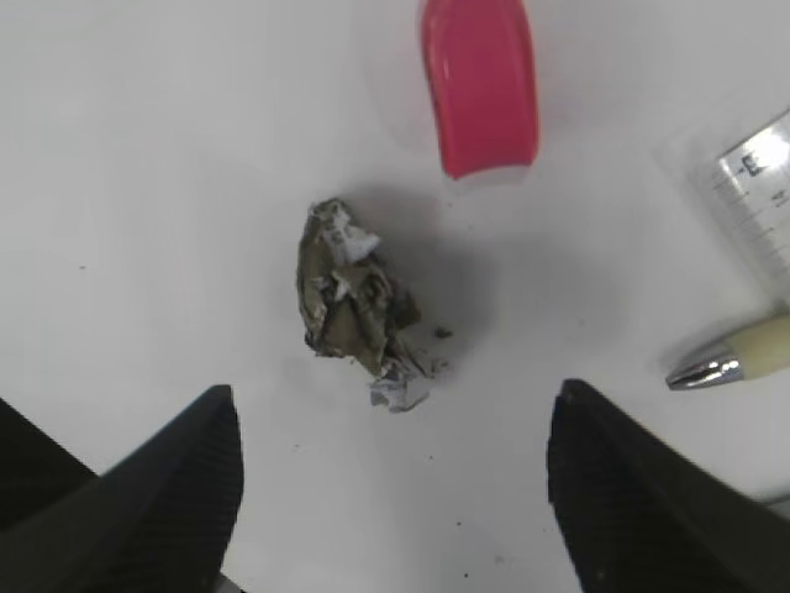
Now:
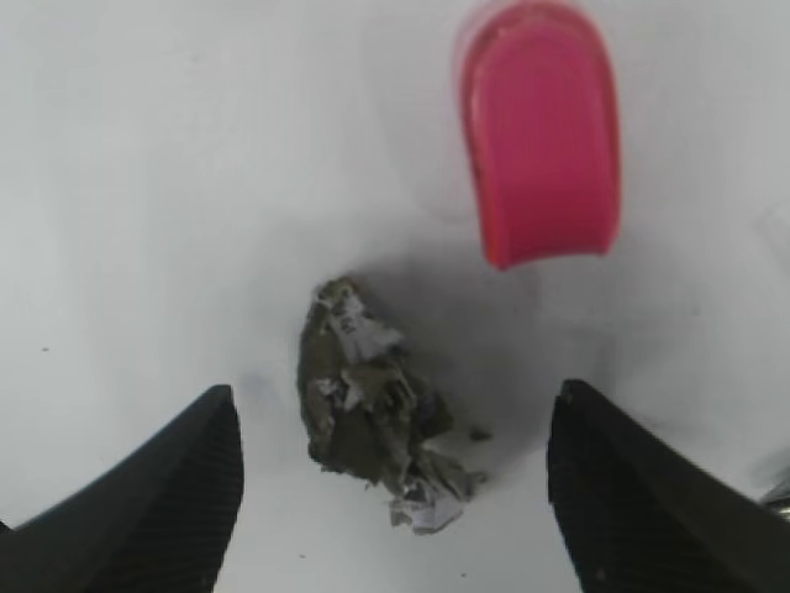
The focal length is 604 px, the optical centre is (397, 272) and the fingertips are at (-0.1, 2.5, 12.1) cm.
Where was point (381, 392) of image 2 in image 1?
[363, 284]
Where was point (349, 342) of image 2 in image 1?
[338, 250]
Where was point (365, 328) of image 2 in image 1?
[351, 235]
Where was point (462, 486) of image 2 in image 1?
[428, 365]
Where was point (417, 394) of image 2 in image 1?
[392, 289]
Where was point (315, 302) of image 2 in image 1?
[311, 216]
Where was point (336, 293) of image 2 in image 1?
[327, 209]
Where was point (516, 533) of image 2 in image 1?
[473, 413]
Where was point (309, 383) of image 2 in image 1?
[306, 281]
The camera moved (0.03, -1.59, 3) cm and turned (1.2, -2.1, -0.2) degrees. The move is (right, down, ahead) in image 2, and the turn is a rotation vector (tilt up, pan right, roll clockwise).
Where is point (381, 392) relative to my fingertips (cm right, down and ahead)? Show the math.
Match in image 1: (363, 284)
Lens distortion: small
With the camera's turn undone = (363, 284) rotated by (-1.2, 2.1, 0.2) degrees = (385, 297)
Shift in y = 297 - 392 = -95 px
Pixels from centre = 297 - 272 = 25 px
Depth = (focal length × move down - pixels from centre × move ahead) / shift = (604 × (-1.59) - 25 × 3) / (-95) = (-960.36 - 75) / (-95) = -1035.36 / (-95) = 10.9 cm
Right of the camera = (x - centre x) × depth / focal length = (381 - 397) × 10.9 / 604 = -0.3 cm
Down from the camera = (y - centre y) × depth / focal length = (392 - 272) × 10.9 / 604 = 2.2 cm
From the fingertips = (right, down, depth) - fingertips = (-0.3, 2.2, 10.9) - (-0.1, 2.5, 12.1) = (-0.2, -0.3, -1.2) cm
Would the fingertips close on that exact spot? yes
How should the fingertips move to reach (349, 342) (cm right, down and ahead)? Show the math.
Match in image 1: (338, 250)
Lens distortion: small
With the camera's turn undone = (338, 250) rotated by (-1.2, 2.1, 0.2) degrees = (360, 263)
Shift in y = 263 - 342 = -79 px
Pixels from centre = 263 - 272 = -9 px
Depth = (focal length × move down - pixels from centre × move ahead) / shift = (604 × (-1.59) - (-9) × 3) / (-79) = (-960.36 - (-27)) / (-79) = -933.36 / (-79) = 11.8 cm
Right of the camera = (x - centre x) × depth / focal length = (349 - 397) × 11.8 / 604 = -0.9 cm
Down from the camera = (y - centre y) × depth / focal length = (342 - 272) × 11.8 / 604 = 1.4 cm
From the fingertips = (right, down, depth) - fingertips = (-0.9, 1.4, 11.8) - (-0.1, 2.5, 12.1) = (-0.8, -1.1, -0.3) cm
Would the fingertips close on that exact spot? maybe
